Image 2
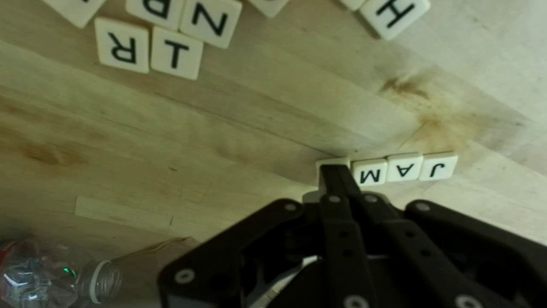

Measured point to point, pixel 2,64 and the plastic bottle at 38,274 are 0.14 metres apart.
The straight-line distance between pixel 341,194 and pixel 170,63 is 0.09 metres.
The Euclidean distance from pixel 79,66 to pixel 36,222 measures 0.14 metres.
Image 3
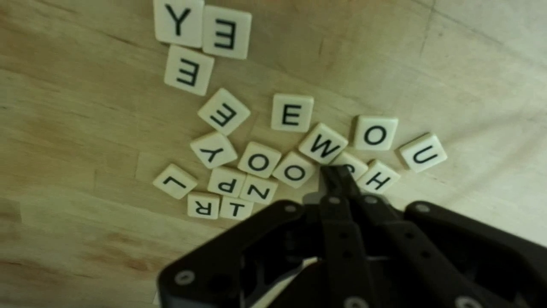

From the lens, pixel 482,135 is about 0.16 metres away.
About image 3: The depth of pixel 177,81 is 0.14 metres.
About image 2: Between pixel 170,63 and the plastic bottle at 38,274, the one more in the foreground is pixel 170,63.
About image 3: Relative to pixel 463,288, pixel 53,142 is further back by 0.09 metres.
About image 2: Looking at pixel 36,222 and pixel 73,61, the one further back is pixel 36,222.
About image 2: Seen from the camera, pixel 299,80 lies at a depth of 0.14 metres.
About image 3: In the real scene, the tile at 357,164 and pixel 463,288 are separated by 0.10 metres, point to point.
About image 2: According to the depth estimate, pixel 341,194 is 0.13 metres from the camera.
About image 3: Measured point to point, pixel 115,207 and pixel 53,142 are 0.05 metres apart.
